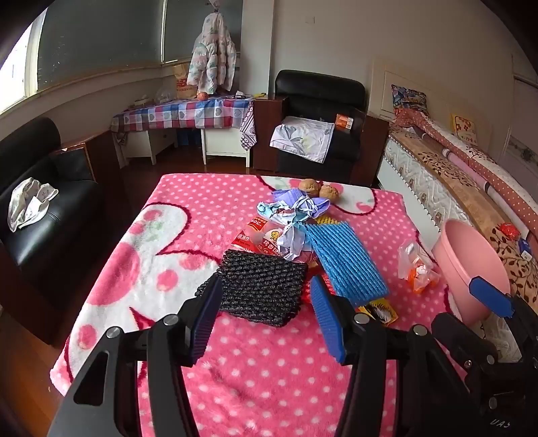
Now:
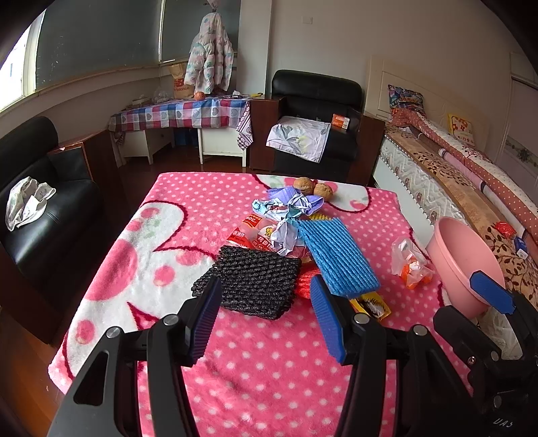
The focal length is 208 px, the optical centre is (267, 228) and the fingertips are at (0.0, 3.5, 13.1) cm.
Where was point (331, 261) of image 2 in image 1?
[339, 268]
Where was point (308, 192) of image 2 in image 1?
[314, 194]
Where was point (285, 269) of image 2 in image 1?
[292, 274]
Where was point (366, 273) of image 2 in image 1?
[375, 279]
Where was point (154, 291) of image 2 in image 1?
[157, 297]
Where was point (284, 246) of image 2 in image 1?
[291, 251]
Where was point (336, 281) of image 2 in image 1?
[345, 289]
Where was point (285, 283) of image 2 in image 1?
[292, 289]
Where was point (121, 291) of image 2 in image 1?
[123, 296]
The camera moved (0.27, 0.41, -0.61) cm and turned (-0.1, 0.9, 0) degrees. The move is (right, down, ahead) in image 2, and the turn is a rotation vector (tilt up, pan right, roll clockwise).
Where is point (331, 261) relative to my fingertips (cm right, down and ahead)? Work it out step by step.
Match in image 1: (339, 268)
Lens distortion: small
Corrected for the turn = (339, 268) rotated by (0.1, -0.9, 0) degrees = (335, 267)
Shift in y = 267 − 261 = 6 px, too small to triangulate
Depth by eye ≈ 16.4 cm
Right of the camera ≈ 5.2 cm
Down from the camera ≈ 2.8 cm
Offset = (right, down, depth) − fingertips = (5.2, 2.8, 16.4) − (0.0, 3.5, 13.1) = (5.2, -0.7, 3.3) cm
Between the fingers? no
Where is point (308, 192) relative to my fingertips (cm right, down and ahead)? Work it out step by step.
Match in image 1: (314, 194)
Lens distortion: small
Corrected for the turn = (314, 194) rotated by (0.1, -0.9, 0) degrees = (311, 194)
Shift in x = 311 − 308 = 3 px, too small to triangulate
Depth by eye ≈ 36.7 cm
Right of the camera ≈ 7.5 cm
Down from the camera ≈ -6.5 cm
Offset = (right, down, depth) − fingertips = (7.5, -6.5, 36.7) − (0.0, 3.5, 13.1) = (7.5, -10.0, 23.6) cm
Between the fingers? no
